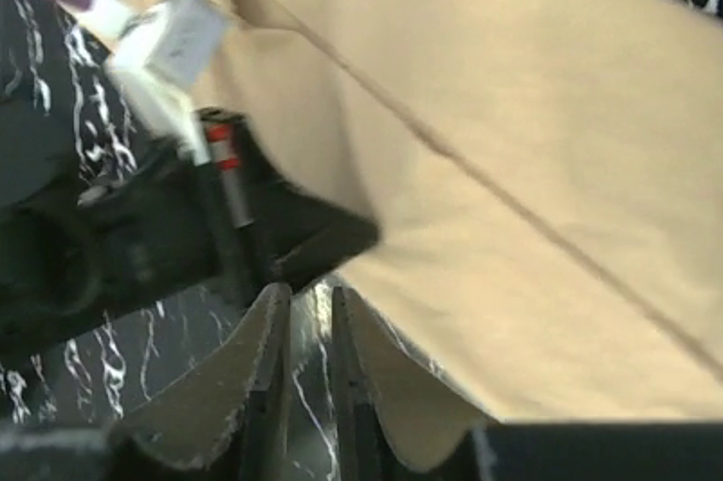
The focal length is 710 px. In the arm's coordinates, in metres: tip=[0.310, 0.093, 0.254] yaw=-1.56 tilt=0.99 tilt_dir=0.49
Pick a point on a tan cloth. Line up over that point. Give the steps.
Tan cloth: pixel (628, 204)
Spot straight below the gripper: (595, 232)
Gap right in the picture ≈ 0.015 m
Gap up in the picture ≈ 0.014 m
Picture right, in the arm's axes = (cos(yaw), sin(yaw)) = (cos(-1.56), sin(-1.56)) = (0.011, -1.000)
Picture up, in the arm's axes = (-sin(yaw), cos(yaw)) = (1.000, 0.011)
Move = gap right × picture right + gap up × picture up = 0.015 × (0.011, -1.000) + 0.014 × (1.000, 0.011) = (0.014, -0.015) m
Goal = tip + move = (0.310, 0.093) + (0.014, -0.015) = (0.324, 0.078) m
Length of the move = √(0.014² + (-0.015)²) = 0.021 m
Lined up already (within 0.02 m)? 0.021 ≥ 0.02, so no
